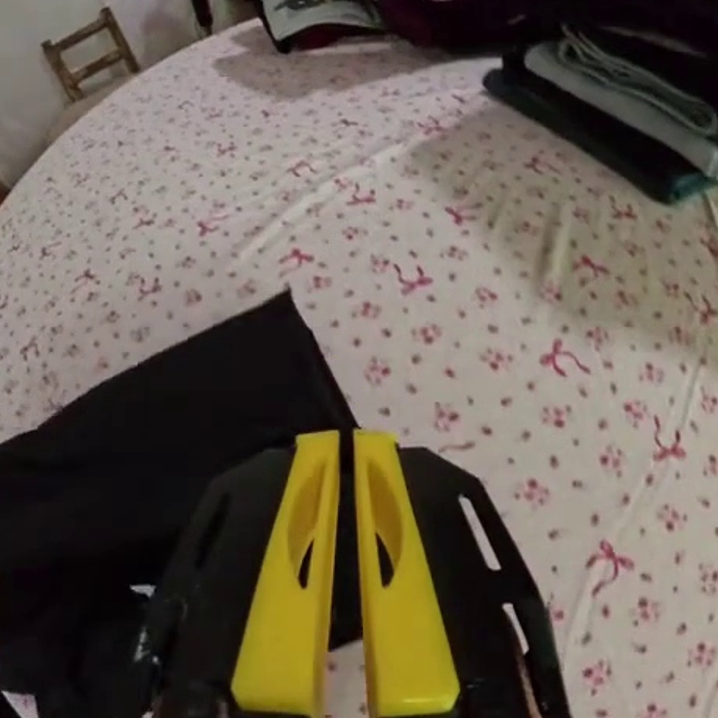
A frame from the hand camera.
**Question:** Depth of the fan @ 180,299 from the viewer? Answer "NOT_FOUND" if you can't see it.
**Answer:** NOT_FOUND

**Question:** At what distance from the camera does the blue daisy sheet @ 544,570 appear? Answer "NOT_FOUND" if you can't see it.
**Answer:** NOT_FOUND

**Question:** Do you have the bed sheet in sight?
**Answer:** Yes.

